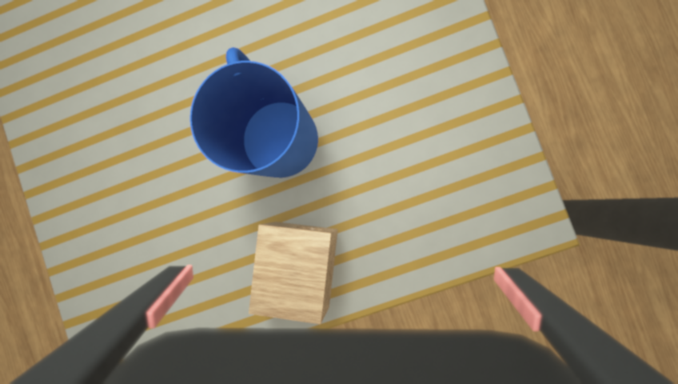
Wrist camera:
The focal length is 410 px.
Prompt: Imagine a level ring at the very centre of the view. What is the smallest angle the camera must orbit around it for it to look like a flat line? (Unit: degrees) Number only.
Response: 84

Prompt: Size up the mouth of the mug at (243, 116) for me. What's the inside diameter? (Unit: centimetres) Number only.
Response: 8.1

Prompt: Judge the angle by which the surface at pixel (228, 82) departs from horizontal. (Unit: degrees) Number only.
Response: 89

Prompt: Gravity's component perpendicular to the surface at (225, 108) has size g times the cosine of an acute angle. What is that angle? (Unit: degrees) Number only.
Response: 88

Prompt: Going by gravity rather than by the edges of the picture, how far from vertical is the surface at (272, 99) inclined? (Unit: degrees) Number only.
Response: 3

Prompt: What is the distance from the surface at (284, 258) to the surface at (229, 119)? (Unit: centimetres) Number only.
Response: 13.6

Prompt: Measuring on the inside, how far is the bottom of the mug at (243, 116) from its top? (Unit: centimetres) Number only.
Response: 10.9

